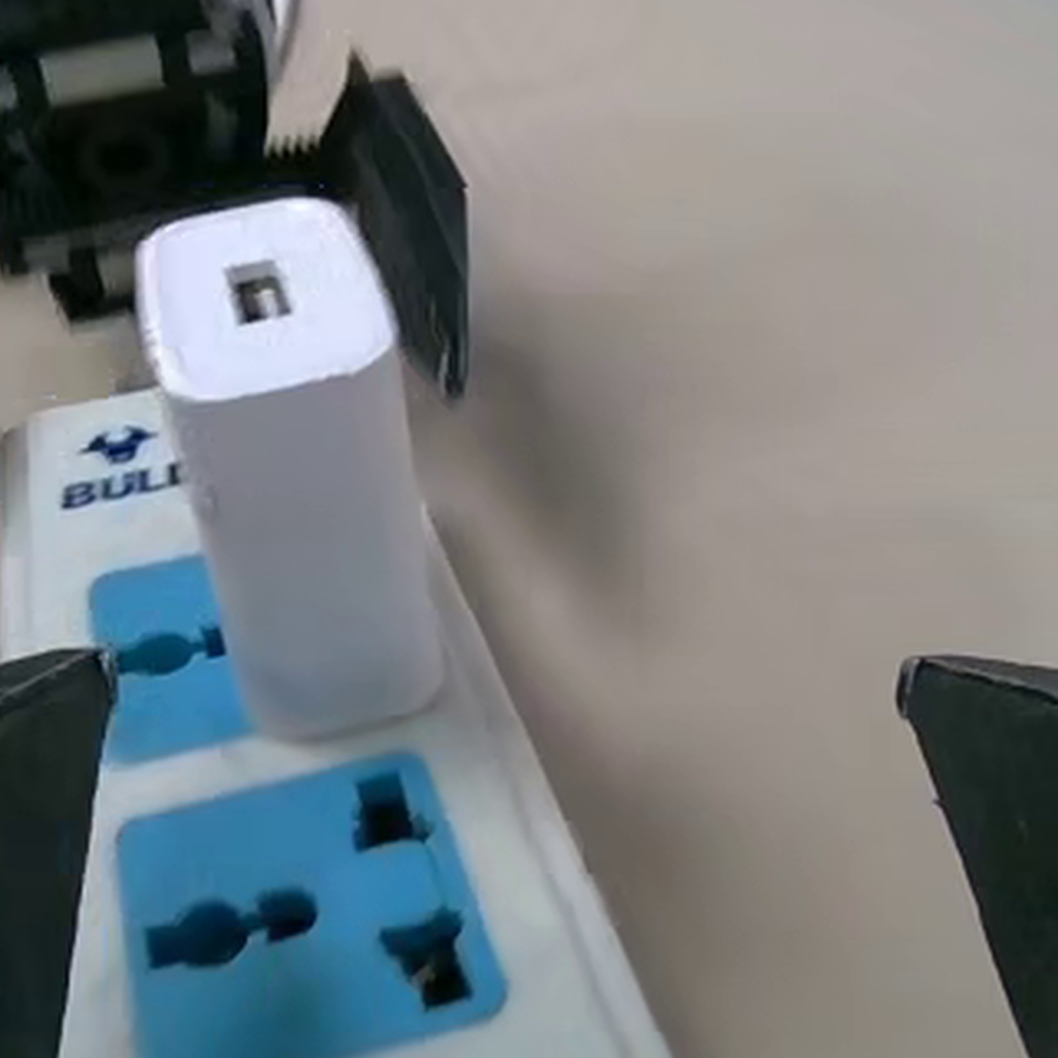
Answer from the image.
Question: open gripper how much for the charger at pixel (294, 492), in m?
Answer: 0.023m

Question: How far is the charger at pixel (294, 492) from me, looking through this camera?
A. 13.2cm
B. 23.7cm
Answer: A. 13.2cm

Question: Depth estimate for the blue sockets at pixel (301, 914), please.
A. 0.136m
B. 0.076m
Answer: A. 0.136m

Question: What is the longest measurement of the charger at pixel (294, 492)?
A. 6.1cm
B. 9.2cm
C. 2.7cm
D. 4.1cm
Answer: A. 6.1cm

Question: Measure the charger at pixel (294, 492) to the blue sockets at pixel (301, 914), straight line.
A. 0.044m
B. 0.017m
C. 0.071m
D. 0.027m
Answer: A. 0.044m

